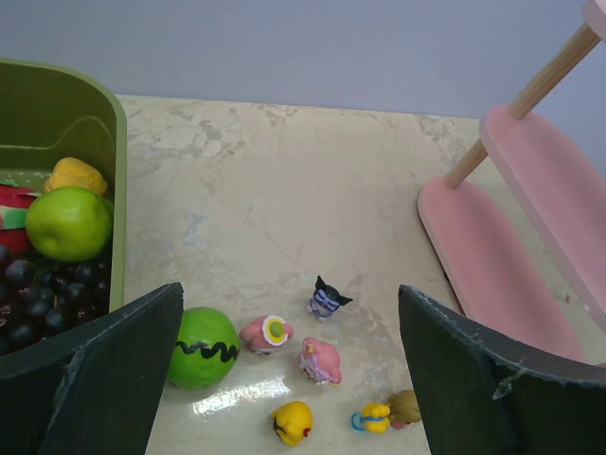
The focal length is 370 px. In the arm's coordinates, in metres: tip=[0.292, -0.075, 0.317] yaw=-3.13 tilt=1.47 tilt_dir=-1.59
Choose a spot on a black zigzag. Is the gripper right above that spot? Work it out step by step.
Black zigzag: at (206, 351)
Where the gripper would land: (214, 416)
Error right in the image ~ -0.021 m
Error up in the image ~ 0.043 m
Image right, in the arm's axes = (cos(yaw), sin(yaw)) = (cos(-3.13), sin(-3.13)) = (-1.000, -0.012)
Image up, in the arm's axes = (-sin(yaw), cos(yaw)) = (0.012, -1.000)
Move = error right * image right + error up * image up = -0.021 * (-1.000, -0.012) + 0.043 * (0.012, -1.000) = (0.022, -0.043) m
Goal = tip + move = (0.292, -0.075) + (0.022, -0.043) = (0.314, -0.118) m
Distance to move = sqrt(0.022**2 + (-0.043)**2) = 0.048 m
Lined up (within 0.02 m)? 0.048 >= 0.02, so no
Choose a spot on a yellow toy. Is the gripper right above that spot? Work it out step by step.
Yellow toy: at (294, 419)
Where the gripper would land: (214, 416)
Error right in the image ~ 0.072 m
Error up in the image ~ -0.007 m
Image right, in the arm's axes = (cos(yaw), sin(yaw)) = (cos(-3.13), sin(-3.13)) = (-1.000, -0.012)
Image up, in the arm's axes = (-sin(yaw), cos(yaw)) = (0.012, -1.000)
Move = error right * image right + error up * image up = 0.072 * (-1.000, -0.012) + (-0.007) * (0.012, -1.000) = (-0.072, 0.006) m
Goal = tip + move = (0.292, -0.075) + (-0.072, 0.006) = (0.220, -0.069) m
Distance to move = sqrt((-0.072)**2 + 0.006**2) = 0.072 m
Lined up (within 0.02 m)? 0.072 >= 0.02, so no
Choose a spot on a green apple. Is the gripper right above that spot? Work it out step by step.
Green apple: at (70, 218)
Where the gripper would land: (214, 416)
Error right in the image ~ -0.157 m
Error up in the image ~ 0.133 m
Image right, in the arm's axes = (cos(yaw), sin(yaw)) = (cos(-3.13), sin(-3.13)) = (-1.000, -0.012)
Image up, in the arm's axes = (-sin(yaw), cos(yaw)) = (0.012, -1.000)
Move = error right * image right + error up * image up = -0.157 * (-1.000, -0.012) + 0.133 * (0.012, -1.000) = (0.159, -0.131) m
Goal = tip + move = (0.292, -0.075) + (0.159, -0.131) = (0.451, -0.206) m
Distance to move = sqrt(0.159**2 + (-0.131)**2) = 0.206 m
Lined up (within 0.02 m)? 0.206 >= 0.02, so no
